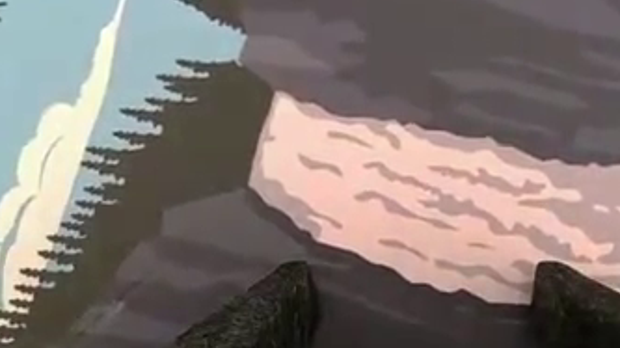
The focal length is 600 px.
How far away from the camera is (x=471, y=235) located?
107mm

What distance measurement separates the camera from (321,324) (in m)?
0.10

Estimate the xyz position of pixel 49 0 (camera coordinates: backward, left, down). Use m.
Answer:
(-0.114, 0.047, -0.031)

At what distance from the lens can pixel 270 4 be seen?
0.364 ft

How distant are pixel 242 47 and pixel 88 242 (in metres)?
0.04

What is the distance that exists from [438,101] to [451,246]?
27 mm

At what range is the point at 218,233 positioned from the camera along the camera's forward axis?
0.11 meters

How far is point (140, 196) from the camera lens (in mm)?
109

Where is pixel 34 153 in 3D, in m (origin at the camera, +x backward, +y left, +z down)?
(-0.112, 0.048, -0.004)

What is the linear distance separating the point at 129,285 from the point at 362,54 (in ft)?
0.19

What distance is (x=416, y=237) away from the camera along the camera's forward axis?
0.11m

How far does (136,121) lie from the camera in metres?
0.11

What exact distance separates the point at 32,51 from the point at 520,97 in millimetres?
89

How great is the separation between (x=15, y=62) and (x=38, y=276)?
0.126ft

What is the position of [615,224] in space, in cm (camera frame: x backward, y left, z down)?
(-10.7, -5.7, 0.9)

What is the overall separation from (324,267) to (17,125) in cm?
6.0

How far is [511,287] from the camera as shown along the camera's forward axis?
0.11 m

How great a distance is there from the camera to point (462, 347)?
105mm
